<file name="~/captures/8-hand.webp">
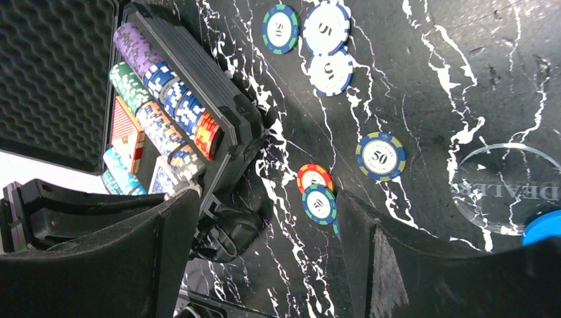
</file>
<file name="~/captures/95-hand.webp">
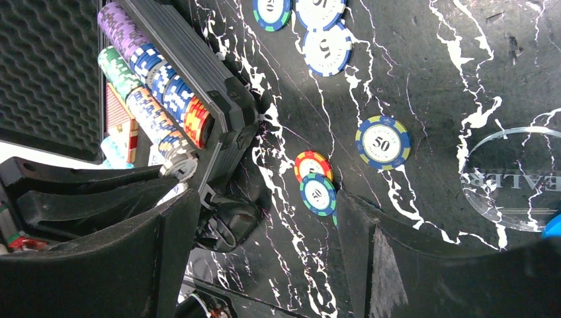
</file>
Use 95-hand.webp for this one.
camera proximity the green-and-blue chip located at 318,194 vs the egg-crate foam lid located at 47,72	The green-and-blue chip.
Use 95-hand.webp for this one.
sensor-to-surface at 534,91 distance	14 centimeters.
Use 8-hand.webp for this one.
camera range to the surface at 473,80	17 centimeters.
